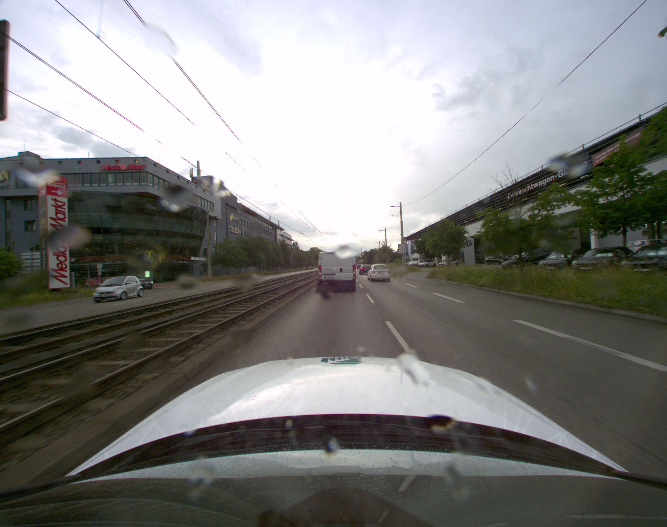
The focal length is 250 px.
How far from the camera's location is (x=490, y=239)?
43.6 ft

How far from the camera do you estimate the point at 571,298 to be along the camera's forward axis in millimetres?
8752

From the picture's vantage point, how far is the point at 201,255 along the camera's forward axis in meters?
58.4

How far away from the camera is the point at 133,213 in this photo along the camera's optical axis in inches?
1708

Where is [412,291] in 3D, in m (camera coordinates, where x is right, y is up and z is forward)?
(3.86, -1.53, 13.03)

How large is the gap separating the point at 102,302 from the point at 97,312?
6650mm

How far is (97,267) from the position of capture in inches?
1392

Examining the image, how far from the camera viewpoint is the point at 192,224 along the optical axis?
5231 cm

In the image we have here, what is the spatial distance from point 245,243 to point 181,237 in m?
13.3

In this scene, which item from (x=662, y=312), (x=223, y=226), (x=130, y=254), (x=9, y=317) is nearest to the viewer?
(x=662, y=312)

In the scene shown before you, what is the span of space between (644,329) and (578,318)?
3.81 feet

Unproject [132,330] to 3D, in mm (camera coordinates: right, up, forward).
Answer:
(-5038, -1644, 6128)

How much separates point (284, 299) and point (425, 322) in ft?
21.9

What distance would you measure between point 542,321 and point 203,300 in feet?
43.4

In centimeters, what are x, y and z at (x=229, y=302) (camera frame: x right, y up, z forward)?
(-470, -172, 1083)

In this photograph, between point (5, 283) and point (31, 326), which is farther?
point (5, 283)

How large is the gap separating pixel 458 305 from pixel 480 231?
285 inches

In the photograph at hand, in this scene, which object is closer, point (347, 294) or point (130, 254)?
point (347, 294)

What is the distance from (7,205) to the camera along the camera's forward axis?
1656 inches

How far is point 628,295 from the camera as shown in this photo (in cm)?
743

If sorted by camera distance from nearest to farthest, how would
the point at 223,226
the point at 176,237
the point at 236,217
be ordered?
the point at 176,237 < the point at 223,226 < the point at 236,217

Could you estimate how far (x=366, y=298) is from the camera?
10.6m

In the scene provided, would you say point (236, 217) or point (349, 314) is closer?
point (349, 314)
